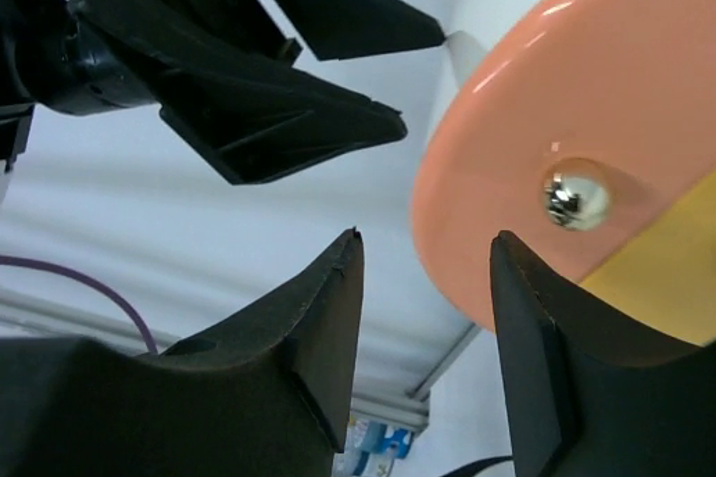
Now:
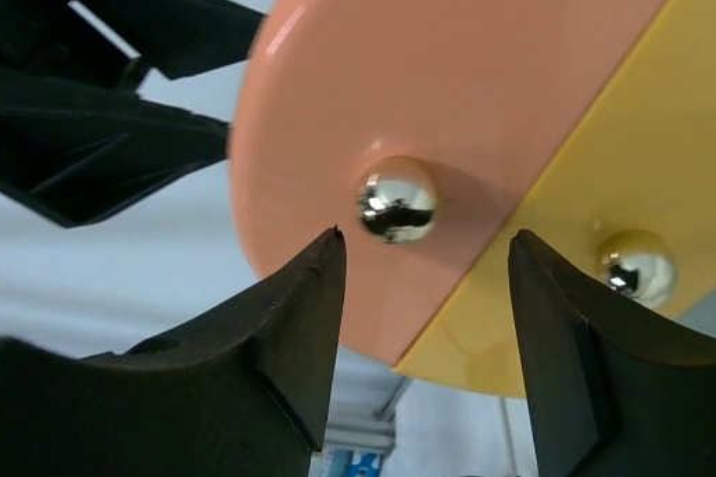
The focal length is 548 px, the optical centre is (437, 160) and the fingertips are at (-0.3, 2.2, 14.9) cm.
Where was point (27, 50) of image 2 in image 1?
[222, 25]
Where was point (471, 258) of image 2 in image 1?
[614, 249]
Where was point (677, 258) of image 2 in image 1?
out of view
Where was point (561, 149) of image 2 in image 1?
out of view
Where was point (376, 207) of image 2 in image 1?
[562, 198]
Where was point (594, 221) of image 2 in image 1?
out of view
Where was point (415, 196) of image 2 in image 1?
[595, 192]
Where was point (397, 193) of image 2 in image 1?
[579, 188]
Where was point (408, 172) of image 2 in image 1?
[589, 172]
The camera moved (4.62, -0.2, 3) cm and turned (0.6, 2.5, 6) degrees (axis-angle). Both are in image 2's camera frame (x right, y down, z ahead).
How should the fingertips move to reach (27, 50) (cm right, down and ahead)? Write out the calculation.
Same point in image 1: (222, 25)
Lens distortion: small
Without the rotation = (222, 25) rotated by (-0.6, -2.5, -6) degrees = (182, 53)
Parallax in x = 182 - 27 = 155 px
Pixels from centre = 182 - 437 = -255 px
Depth = (focal length * move right - pixels from centre * move ahead) / parallax = (548 * 4.62 - (-255) * 3) / 155 = (2531.76 - (-765)) / 155 = 3296.76 / 155 = 21.3 cm
Right of the camera ≈ -16.2 cm
Down from the camera ≈ -4.4 cm
Offset = (right, down, depth) - fingertips = (-16.2, -4.4, 21.3) - (-0.3, 2.2, 14.9) = (-15.9, -6.6, 6.4) cm
Would the fingertips close on that exact spot? no
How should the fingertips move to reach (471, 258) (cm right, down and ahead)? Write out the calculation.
Same point in image 1: (614, 249)
Lens distortion: small
Without the rotation = (614, 249) rotated by (-0.6, -2.5, -6) degrees = (597, 236)
Parallax in x = 597 - 471 = 126 px
Pixels from centre = 597 - 437 = 160 px
Depth = (focal length * move right - pixels from centre * move ahead) / parallax = (548 * 4.62 - 160 * 3) / 126 = (2531.76 - 480) / 126 = 2051.76 / 126 = 16.3 cm
Right of the camera = (x - centre x) * depth / focal length = (471 - 437) * 16.3 / 548 = 1.0 cm
Down from the camera = (y - centre y) * depth / focal length = (258 - 160) * 16.3 / 548 = 2.9 cm
Offset = (right, down, depth) - fingertips = (1.0, 2.9, 16.3) - (-0.3, 2.2, 14.9) = (1.3, 0.7, 1.4) cm
Would the fingertips close on that exact spot? maybe
